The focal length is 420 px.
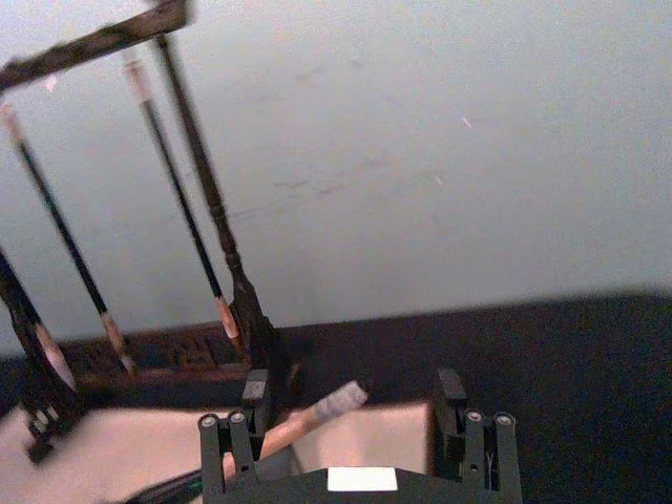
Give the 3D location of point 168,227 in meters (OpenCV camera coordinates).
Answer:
(-0.212, -0.032, 0.529)

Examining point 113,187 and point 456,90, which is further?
point 113,187

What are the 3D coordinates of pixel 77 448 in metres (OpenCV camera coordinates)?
(-0.263, 0.201, 0.419)

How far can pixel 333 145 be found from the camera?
44.1 cm

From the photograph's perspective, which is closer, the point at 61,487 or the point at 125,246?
the point at 61,487

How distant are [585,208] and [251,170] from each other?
355mm

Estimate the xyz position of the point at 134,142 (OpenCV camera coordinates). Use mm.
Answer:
(-236, -131, 488)

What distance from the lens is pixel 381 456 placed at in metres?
0.32

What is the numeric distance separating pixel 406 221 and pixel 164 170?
0.29 m

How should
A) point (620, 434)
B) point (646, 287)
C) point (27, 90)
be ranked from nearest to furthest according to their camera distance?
point (620, 434), point (646, 287), point (27, 90)

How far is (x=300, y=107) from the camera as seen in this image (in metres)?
0.43

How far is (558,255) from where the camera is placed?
43.7 centimetres

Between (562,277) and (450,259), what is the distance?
0.12m

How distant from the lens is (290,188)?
471 millimetres

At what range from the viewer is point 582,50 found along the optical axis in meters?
0.36

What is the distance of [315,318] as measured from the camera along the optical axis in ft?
1.76

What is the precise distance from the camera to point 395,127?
420mm

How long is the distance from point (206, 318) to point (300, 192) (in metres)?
0.24

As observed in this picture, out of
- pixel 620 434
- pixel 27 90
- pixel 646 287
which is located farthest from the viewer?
pixel 27 90

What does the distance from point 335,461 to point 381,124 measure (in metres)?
0.31

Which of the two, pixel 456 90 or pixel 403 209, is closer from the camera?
pixel 456 90

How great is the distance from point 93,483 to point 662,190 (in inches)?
23.43

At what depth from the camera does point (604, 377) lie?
13.12 inches
